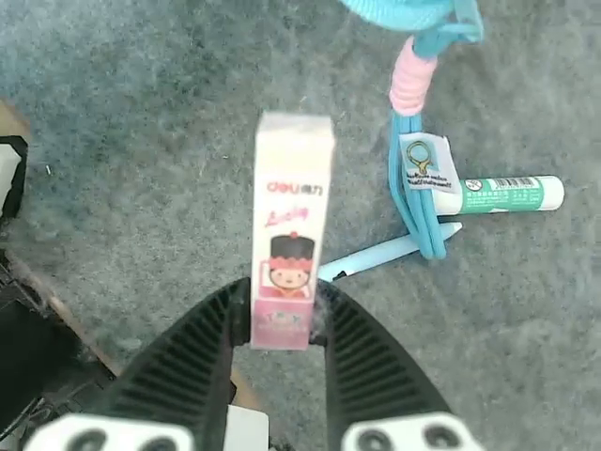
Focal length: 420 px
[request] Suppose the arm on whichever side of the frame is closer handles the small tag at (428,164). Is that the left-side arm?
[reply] no
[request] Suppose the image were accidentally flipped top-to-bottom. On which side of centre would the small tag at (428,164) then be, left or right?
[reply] right
